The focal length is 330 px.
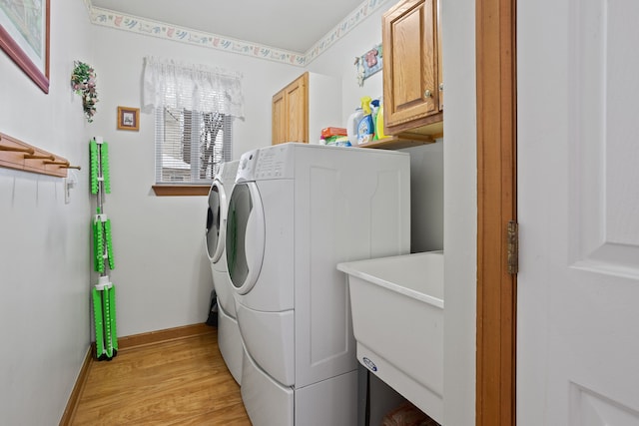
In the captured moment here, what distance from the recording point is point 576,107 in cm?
53

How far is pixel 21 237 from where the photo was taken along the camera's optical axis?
42.1 inches

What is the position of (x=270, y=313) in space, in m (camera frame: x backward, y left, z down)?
(-1.41, 0.21, 0.43)

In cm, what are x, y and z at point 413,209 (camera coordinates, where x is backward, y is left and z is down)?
(-204, -58, -2)

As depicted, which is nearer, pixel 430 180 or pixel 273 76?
pixel 430 180

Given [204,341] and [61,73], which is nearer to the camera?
[61,73]

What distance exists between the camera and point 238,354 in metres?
2.04

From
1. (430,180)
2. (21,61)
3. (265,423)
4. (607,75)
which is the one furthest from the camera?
(430,180)

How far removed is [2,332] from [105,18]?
2.53 meters

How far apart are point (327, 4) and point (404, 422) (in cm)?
266

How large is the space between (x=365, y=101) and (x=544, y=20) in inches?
61.8

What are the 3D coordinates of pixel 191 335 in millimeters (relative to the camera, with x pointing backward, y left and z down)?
(-2830, 1102, 1055)

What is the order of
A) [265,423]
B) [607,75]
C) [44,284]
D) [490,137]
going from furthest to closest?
[265,423] > [44,284] > [490,137] > [607,75]

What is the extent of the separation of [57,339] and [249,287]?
893mm

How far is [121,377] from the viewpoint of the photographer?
7.14 feet

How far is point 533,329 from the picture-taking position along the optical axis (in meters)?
0.59

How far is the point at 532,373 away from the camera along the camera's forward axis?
1.96ft

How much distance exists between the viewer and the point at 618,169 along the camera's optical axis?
0.49 meters

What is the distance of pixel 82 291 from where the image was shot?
2.17 meters

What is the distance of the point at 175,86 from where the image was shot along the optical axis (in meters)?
2.74

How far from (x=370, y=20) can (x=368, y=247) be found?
1.70 metres

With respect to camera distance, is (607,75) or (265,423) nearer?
(607,75)

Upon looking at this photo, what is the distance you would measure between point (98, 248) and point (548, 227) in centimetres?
270
